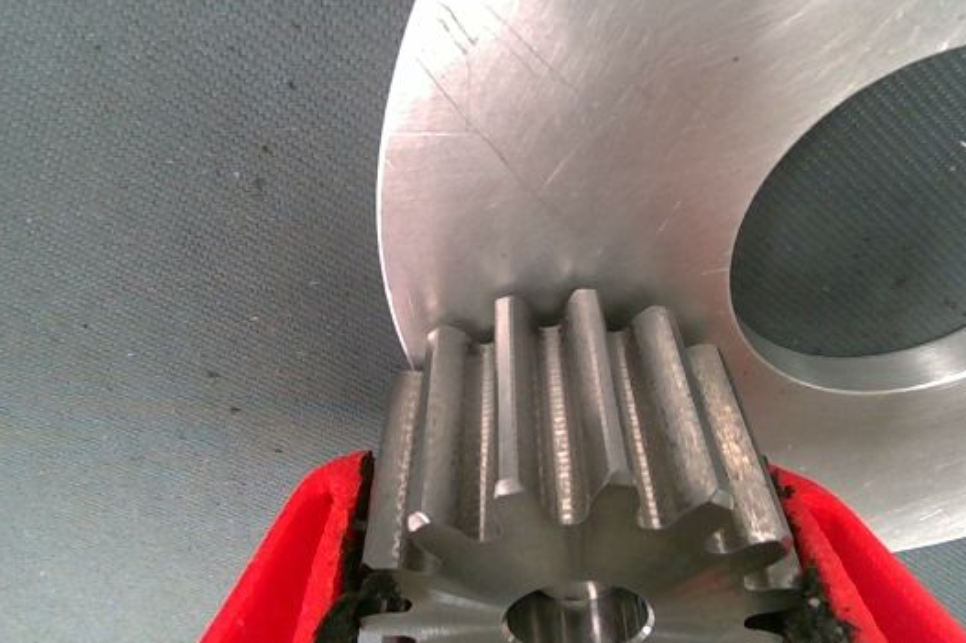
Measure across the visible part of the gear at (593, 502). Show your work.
Physical size ≈ 4.3 cm
Opposite edges: (371, 502), (778, 502)
Size in the image = 778 - 371 = 407 px
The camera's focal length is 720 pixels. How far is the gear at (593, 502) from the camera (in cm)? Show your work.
Distance = focal length * physical size / size in the image = 720 * 4.3 / 407 = 7.6 cm
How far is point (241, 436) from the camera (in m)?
0.12
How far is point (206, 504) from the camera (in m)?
0.13
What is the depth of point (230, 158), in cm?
8.7
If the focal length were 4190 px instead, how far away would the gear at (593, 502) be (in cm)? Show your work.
Distance = focal length * physical size / size in the image = 4190 * 4.3 / 407 = 44.3 cm
